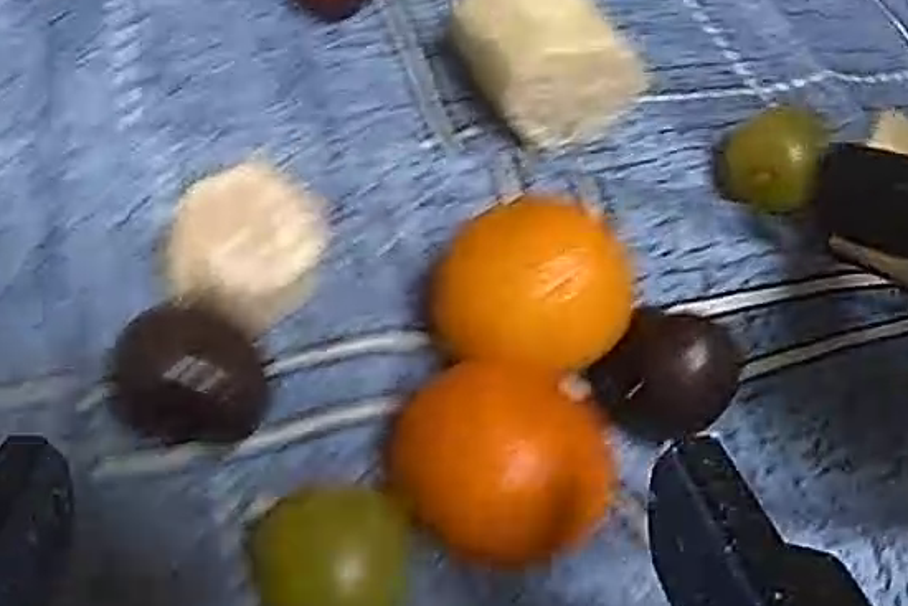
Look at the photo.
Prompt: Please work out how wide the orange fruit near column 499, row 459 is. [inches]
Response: 1.3 in

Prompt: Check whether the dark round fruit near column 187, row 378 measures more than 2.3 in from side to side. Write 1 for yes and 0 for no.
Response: 0

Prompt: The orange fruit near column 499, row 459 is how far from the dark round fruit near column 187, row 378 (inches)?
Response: 2.1 in

